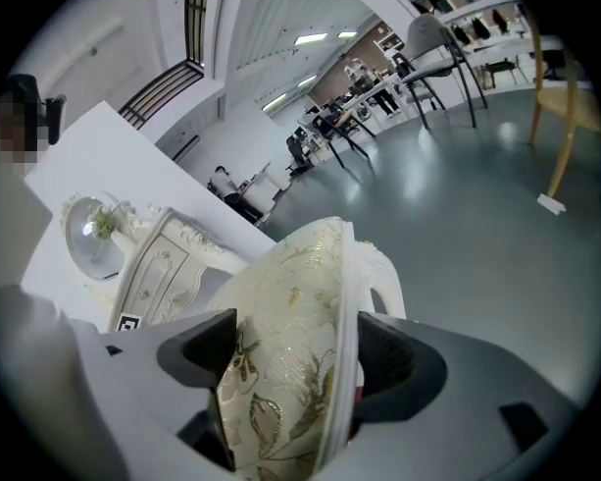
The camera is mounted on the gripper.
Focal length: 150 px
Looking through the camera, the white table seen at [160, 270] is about 0.36 metres away.
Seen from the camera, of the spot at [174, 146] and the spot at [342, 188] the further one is the spot at [174, 146].
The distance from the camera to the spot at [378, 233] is 0.70 metres.
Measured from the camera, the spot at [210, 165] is 2.82 metres away.
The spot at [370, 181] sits 1.03 metres from the camera.
